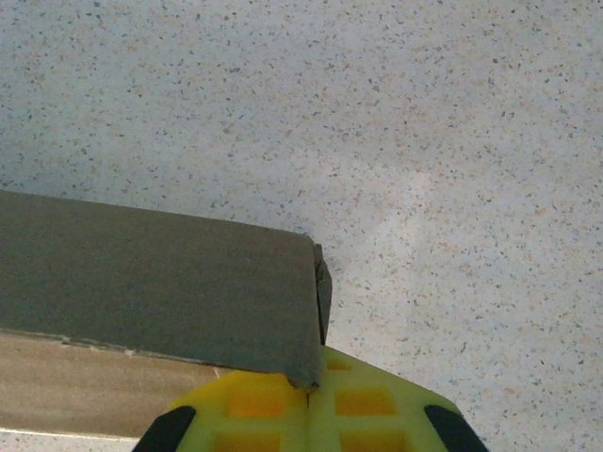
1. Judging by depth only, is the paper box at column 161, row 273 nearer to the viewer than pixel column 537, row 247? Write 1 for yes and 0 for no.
1
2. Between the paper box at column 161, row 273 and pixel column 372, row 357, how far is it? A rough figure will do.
~19cm
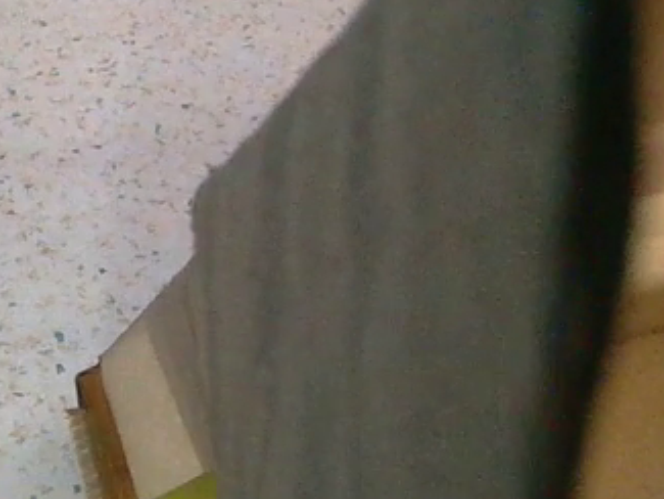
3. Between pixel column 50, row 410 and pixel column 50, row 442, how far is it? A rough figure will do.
~1cm
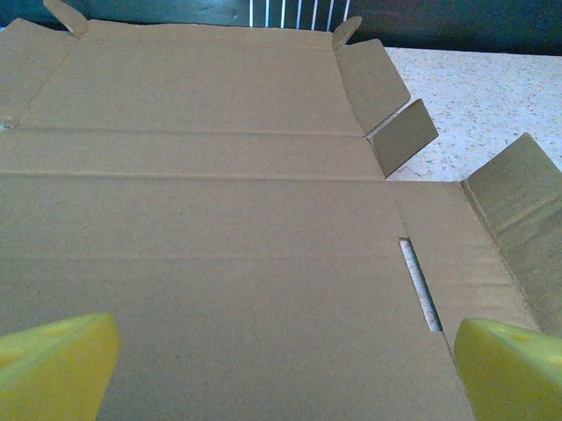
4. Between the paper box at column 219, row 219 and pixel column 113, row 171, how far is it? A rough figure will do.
~9cm
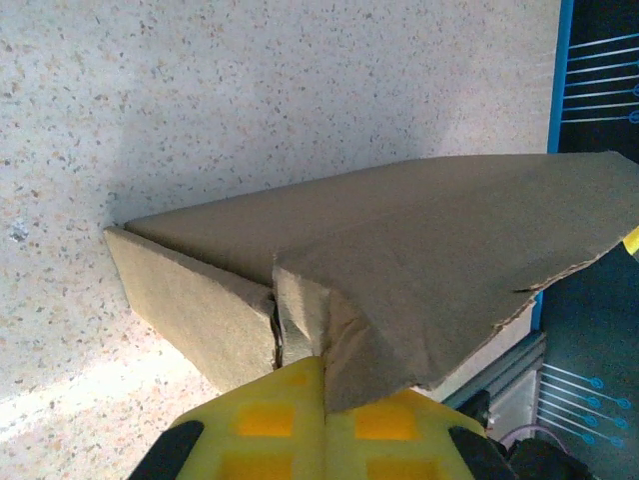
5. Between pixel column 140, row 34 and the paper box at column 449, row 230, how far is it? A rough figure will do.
~19cm
